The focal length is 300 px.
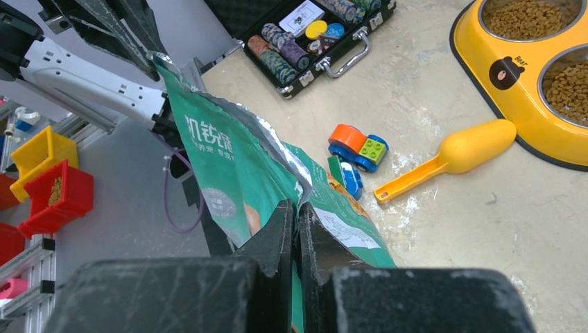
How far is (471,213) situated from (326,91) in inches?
13.65

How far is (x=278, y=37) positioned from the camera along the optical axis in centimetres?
67.4

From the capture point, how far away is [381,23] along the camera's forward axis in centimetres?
61.8

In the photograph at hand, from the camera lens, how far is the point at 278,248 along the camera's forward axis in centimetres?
8.9

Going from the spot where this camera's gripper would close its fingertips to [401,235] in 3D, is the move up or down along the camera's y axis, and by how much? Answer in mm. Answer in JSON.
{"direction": "down", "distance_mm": 72}

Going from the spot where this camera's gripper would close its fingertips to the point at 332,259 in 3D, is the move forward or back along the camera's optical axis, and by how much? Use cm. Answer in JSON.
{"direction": "back", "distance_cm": 6.6}

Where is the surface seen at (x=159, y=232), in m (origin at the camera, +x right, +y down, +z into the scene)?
(-0.293, 0.128, 0.624)

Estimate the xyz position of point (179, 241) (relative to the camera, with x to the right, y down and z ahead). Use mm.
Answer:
(-238, 141, 596)

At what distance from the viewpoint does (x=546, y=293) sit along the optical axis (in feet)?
1.203

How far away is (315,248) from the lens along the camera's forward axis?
0.090 metres

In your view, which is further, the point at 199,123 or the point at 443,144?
the point at 443,144

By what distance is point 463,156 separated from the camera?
432mm

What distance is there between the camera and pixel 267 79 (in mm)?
693

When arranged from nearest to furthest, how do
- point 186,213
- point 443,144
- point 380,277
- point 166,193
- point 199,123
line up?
point 380,277 → point 199,123 → point 443,144 → point 186,213 → point 166,193

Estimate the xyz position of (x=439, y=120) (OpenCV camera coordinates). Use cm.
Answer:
(23.5, -8.4, 50.2)

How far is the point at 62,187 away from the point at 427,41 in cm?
84.6

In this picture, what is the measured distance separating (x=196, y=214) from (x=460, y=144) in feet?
1.608

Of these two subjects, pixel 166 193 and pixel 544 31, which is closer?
pixel 544 31

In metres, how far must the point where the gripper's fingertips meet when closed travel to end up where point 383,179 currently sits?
0.378

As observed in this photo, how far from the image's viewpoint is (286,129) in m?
0.615

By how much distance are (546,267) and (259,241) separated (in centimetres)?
44.2

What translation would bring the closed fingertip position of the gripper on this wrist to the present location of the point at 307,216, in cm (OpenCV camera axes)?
(0.5, -0.7, -2.4)

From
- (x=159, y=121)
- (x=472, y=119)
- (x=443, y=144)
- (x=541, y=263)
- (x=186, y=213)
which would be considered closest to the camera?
(x=541, y=263)

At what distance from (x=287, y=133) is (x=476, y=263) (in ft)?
1.284

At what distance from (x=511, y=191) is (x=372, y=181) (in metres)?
0.197

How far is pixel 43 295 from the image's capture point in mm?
661

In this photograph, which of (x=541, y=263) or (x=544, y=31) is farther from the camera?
(x=544, y=31)
